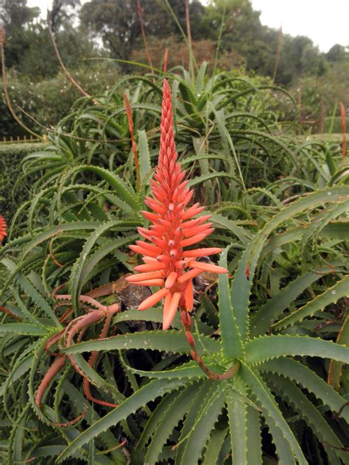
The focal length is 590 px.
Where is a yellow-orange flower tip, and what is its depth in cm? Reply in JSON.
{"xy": [208, 267], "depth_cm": 58.2}
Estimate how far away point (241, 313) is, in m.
0.847
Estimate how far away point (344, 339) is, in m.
0.826
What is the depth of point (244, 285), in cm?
85.4
